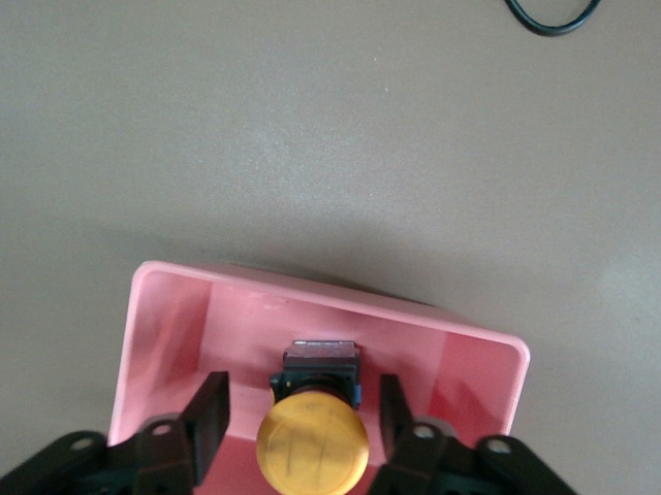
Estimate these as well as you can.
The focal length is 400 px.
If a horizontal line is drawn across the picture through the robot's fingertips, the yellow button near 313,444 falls below it.
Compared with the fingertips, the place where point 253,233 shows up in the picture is higher.
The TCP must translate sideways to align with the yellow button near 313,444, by 4mm right.
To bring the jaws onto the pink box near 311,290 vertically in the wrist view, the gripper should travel 45mm up.
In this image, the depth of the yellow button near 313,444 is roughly 132mm.
